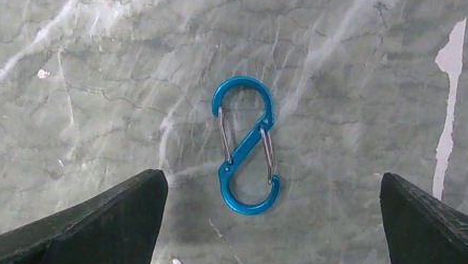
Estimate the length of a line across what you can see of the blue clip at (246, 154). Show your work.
Real size: about 5.3 cm
Opposite edges: (239, 76), (252, 215)
Apparent size = sqrt((252 - 239)^2 + (215 - 76)^2) = 140 px
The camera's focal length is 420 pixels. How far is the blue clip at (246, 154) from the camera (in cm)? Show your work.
Depth = focal length * real size / apparent size = 420 * 5.3 / 140 = 15.9 cm
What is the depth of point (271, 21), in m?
0.16
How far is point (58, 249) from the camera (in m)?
0.09
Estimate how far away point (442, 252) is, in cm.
9.9
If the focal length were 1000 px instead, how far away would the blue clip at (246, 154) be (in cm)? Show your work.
Depth = focal length * real size / apparent size = 1000 * 5.3 / 140 = 37.9 cm
